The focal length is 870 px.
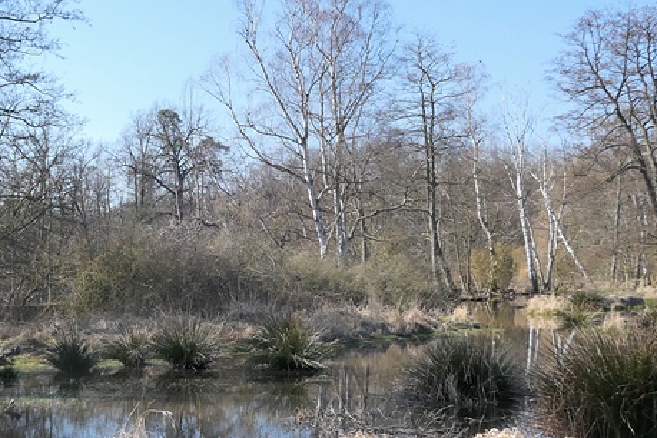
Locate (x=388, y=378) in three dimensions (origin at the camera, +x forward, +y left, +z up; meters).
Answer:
(16.60, -1.07, -2.97)

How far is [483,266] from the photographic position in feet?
130

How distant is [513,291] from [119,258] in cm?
2253

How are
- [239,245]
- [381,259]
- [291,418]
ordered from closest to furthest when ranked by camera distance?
1. [291,418]
2. [239,245]
3. [381,259]

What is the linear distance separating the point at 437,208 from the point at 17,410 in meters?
27.6

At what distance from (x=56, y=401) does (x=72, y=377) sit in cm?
271

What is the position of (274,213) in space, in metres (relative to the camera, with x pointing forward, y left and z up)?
(35.83, 2.30, 0.21)

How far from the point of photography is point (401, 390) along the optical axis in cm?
1332

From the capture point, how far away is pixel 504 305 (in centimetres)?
3619

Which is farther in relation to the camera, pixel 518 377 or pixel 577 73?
pixel 577 73

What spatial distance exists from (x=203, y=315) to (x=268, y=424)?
33.6 ft

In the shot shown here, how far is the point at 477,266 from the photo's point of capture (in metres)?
39.7

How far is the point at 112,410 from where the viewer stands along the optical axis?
1251cm

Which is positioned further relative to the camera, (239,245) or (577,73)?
(577,73)

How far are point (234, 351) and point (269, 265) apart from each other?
680 cm

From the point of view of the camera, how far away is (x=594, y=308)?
94.4ft

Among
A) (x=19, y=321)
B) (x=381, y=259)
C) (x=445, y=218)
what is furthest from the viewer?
(x=445, y=218)

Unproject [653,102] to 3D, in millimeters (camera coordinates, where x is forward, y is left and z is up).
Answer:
(34163, -11912, 4363)

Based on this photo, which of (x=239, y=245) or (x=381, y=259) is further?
(x=381, y=259)

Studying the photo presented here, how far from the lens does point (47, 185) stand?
22.6 metres

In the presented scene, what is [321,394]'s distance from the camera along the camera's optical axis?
1474 centimetres

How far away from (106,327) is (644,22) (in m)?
23.8

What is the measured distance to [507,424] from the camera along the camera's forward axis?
11423mm
